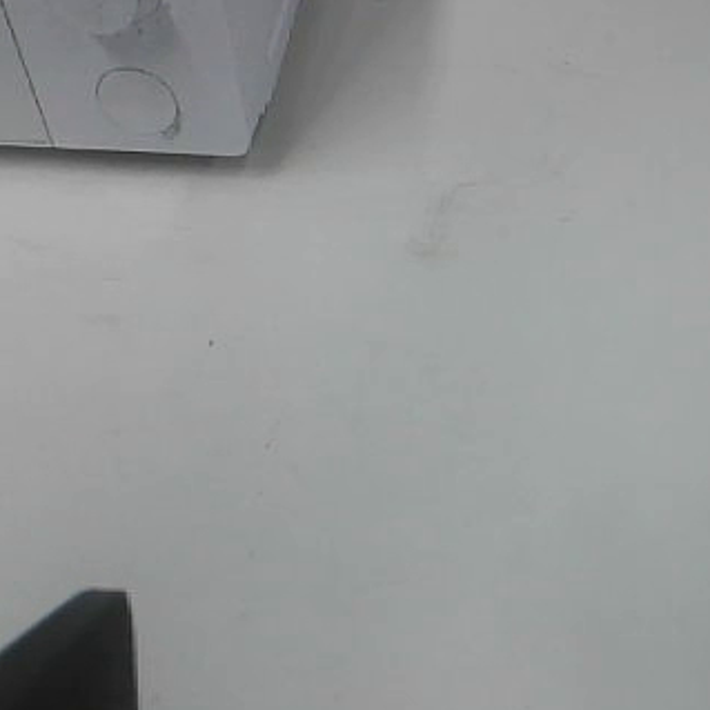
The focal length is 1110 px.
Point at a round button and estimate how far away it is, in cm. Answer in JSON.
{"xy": [139, 103], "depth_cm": 49.6}
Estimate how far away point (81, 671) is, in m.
0.100
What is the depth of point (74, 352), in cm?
46.0
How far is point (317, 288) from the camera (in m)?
0.483
